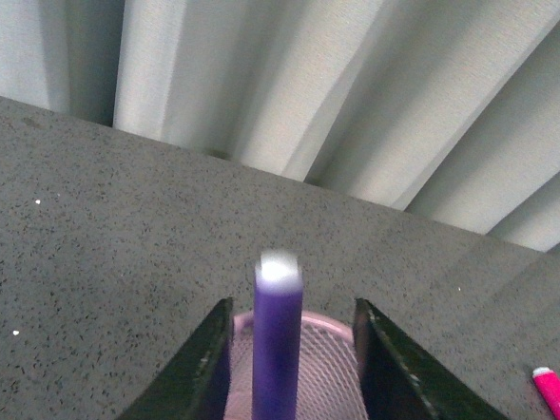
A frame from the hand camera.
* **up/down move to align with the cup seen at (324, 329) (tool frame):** down: 24 mm
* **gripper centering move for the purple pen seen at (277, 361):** left: 3 mm, down: 17 mm
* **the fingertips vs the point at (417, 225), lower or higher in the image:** lower
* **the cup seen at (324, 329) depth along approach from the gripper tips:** 19 mm
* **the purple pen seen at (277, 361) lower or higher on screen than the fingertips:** lower
